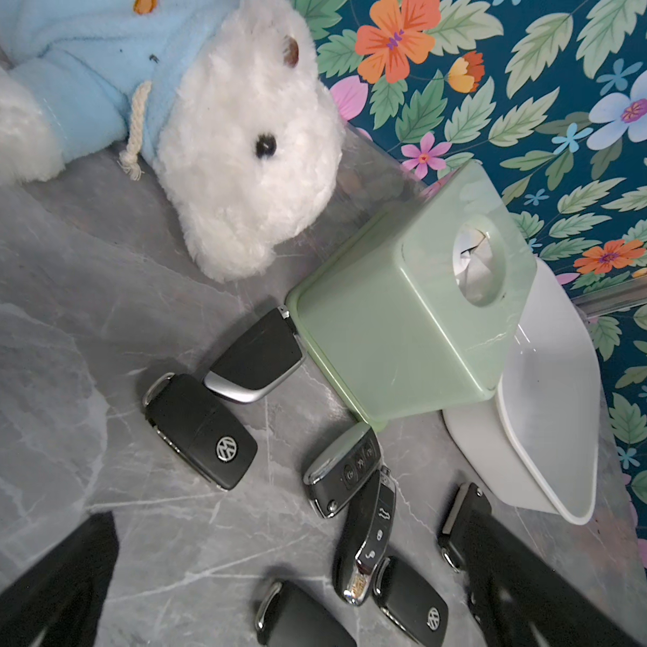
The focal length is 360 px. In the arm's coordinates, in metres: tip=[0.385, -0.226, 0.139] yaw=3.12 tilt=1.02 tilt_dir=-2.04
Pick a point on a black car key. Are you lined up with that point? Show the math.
Black car key: pixel (190, 419)
Spot straight below the gripper: (160, 513)
Gap right in the picture ≈ 0.004 m
Gap up in the picture ≈ 0.043 m
Picture right, in the arm's axes = (cos(yaw), sin(yaw)) = (cos(3.12), sin(3.12)) = (-1.000, 0.022)
Picture up, in the arm's axes = (-sin(yaw), cos(yaw)) = (-0.022, -1.000)
Move = gap right × picture right + gap up × picture up = 0.004 × (-1.000, 0.022) + 0.043 × (-0.022, -1.000) = (-0.005, -0.043) m
Goal = tip + move = (0.385, -0.226) + (-0.005, -0.043) = (0.380, -0.269) m
Distance to move = √((-0.005)² + (-0.043)²) = 0.043 m
Lined up (within 0.02 m)? 0.043 ≥ 0.02, so no
